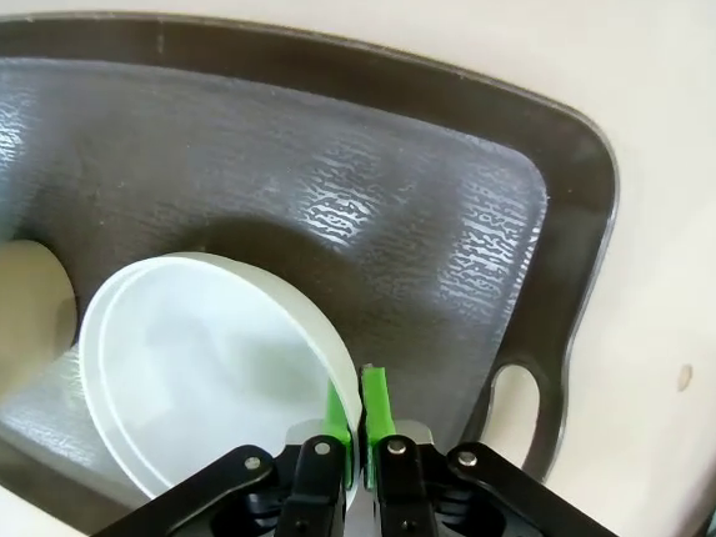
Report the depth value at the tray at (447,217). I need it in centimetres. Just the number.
17.6

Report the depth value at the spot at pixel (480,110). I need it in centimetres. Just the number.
15.2

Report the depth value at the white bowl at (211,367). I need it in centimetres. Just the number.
16.8

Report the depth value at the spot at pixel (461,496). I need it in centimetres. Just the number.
9.5

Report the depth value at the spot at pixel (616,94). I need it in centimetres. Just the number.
16.0

